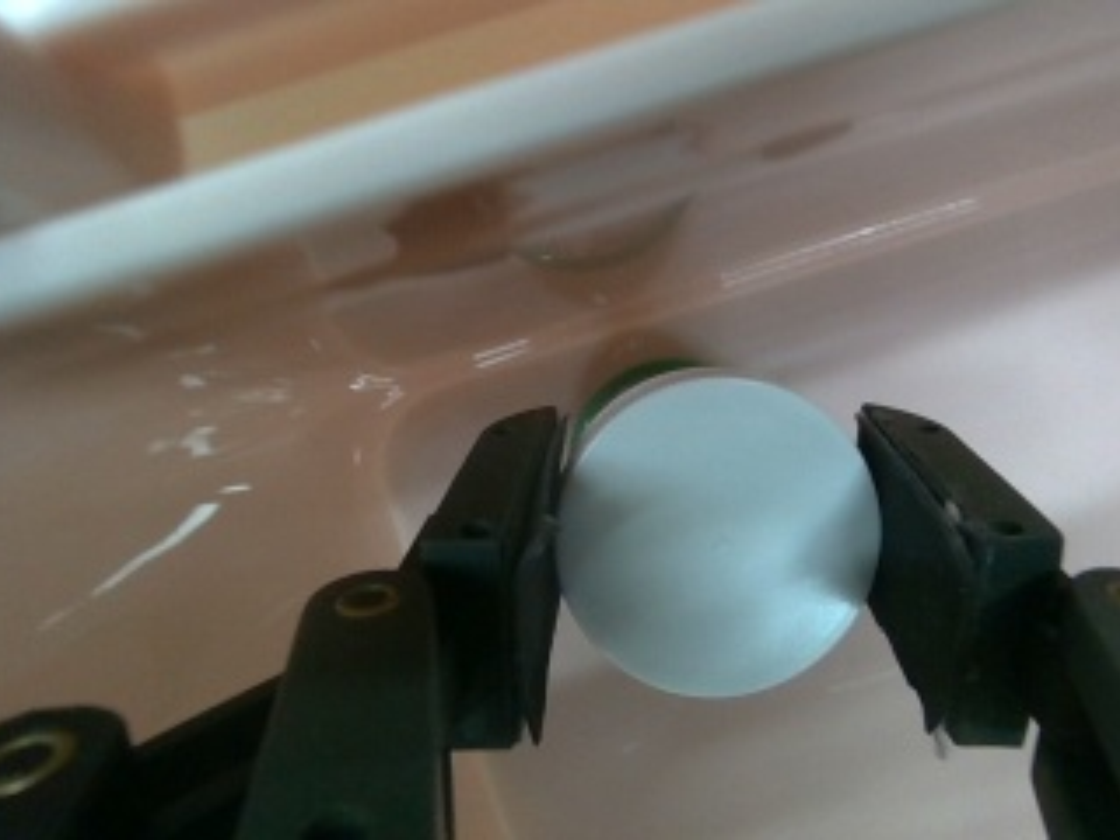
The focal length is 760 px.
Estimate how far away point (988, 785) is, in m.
0.165
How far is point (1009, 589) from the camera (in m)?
0.073
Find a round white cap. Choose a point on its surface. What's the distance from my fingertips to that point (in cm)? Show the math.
Where the fingertips would meet: pixel (706, 463), depth ≈ 11.2 cm
Round white cap: pixel (719, 540), depth ≈ 9.2 cm
Forward = object depth - fingertip depth = 9.2 - 11.2 = -2.0 cm
Right of the fingertips ≈ 0.0 cm
Down from the fingertips ≈ 0.8 cm
Total distance = sqrt(forward^2 + right^2 + down^2) = sqrt((-2.0)^2 + 0.0^2 + 0.8^2) = 2.2 cm
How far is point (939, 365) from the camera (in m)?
0.155
